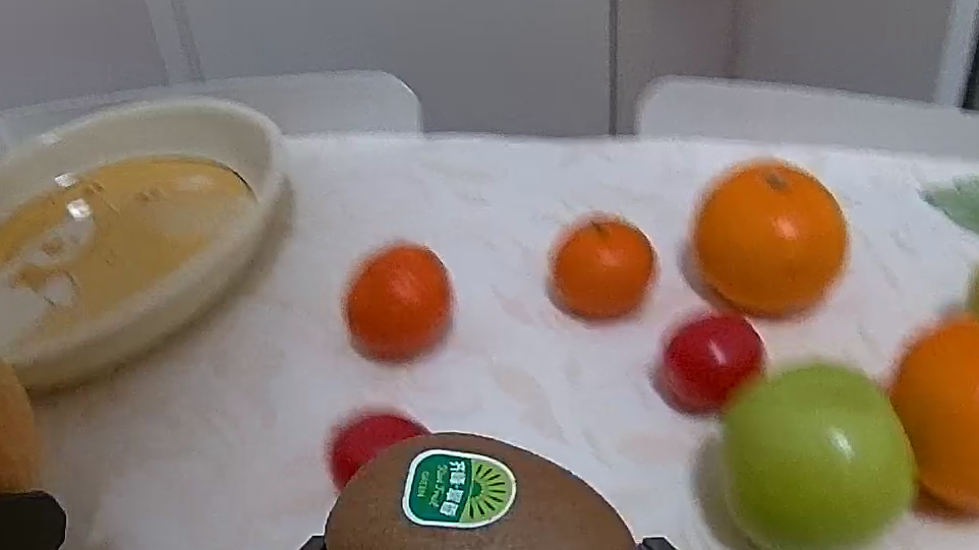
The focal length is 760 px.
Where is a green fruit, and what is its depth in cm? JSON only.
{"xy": [819, 460], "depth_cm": 16.5}
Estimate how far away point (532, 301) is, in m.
0.273
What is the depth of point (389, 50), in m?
1.214
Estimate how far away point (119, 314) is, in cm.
23.3
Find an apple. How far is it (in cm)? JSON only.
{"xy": [712, 355], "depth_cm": 21.8}
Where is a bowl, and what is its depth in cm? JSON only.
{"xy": [186, 125], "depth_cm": 35.3}
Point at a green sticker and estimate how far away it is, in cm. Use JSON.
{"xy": [447, 487], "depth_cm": 12.8}
